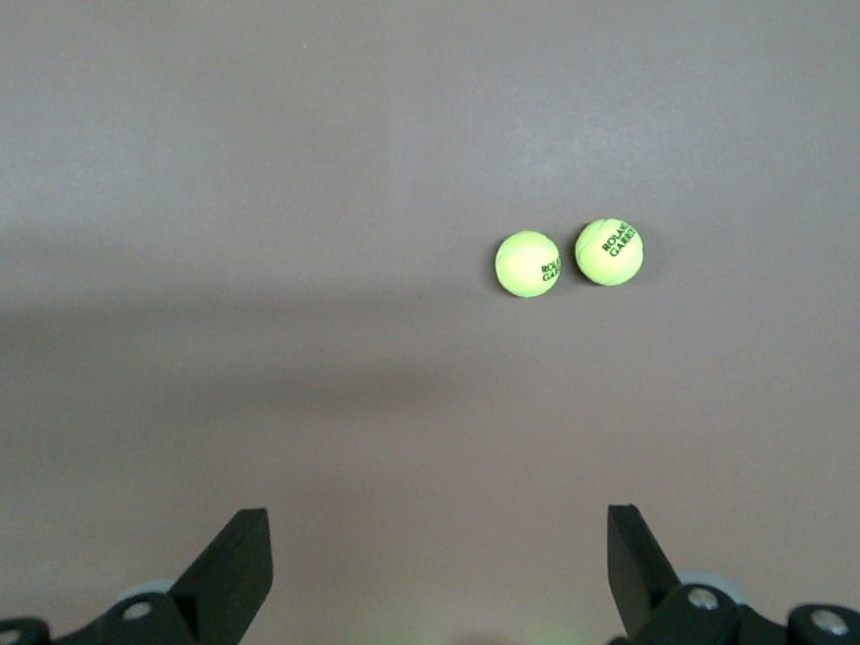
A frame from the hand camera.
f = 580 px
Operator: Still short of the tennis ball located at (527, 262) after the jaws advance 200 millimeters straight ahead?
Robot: Yep.
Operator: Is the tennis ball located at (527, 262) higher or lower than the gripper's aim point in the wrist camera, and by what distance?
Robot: 58 millimeters up.
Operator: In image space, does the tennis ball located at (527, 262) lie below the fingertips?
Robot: Nope.
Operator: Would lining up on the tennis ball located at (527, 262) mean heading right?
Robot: Yep.
